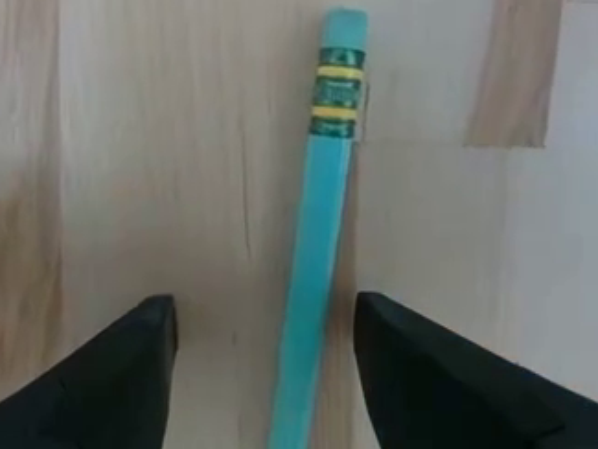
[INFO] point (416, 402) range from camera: 3 inches
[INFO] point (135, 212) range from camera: 4 inches
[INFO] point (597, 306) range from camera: 4 inches
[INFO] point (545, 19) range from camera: 4 inches
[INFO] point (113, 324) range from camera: 4 inches
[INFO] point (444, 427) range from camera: 3 inches
